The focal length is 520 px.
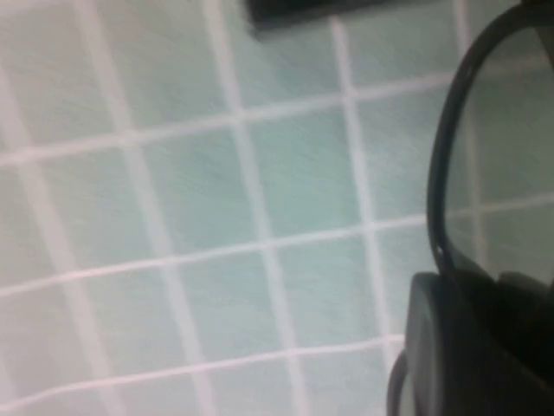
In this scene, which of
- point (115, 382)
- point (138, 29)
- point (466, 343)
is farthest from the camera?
point (115, 382)

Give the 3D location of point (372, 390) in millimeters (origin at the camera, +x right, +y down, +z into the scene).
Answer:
(42, 72, 212)

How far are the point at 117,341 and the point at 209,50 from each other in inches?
4.67

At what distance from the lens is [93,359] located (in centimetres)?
21.2

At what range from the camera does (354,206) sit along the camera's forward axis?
0.190 metres

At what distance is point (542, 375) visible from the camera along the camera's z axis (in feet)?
0.227

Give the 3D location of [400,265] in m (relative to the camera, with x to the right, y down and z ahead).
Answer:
(0.049, 0.020, 0.197)

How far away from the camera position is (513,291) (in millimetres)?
102

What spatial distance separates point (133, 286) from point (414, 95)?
125mm

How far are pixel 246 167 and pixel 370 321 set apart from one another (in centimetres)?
7.8

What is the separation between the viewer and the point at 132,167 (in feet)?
0.615

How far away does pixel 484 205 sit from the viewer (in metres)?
0.189

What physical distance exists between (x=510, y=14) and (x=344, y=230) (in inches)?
3.52

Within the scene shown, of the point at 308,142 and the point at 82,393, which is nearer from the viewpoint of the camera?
the point at 308,142

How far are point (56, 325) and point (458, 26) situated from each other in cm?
18.3

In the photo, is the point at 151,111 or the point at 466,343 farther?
the point at 151,111

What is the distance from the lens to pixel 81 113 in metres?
0.182

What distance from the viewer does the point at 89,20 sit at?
173mm

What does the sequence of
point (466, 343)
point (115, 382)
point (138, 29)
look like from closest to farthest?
point (466, 343) < point (138, 29) < point (115, 382)

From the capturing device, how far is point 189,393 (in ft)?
0.707

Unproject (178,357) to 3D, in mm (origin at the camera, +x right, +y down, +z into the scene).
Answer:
(-37, 58, 211)

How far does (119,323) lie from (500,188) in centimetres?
15.3

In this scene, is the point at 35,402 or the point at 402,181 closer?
the point at 402,181
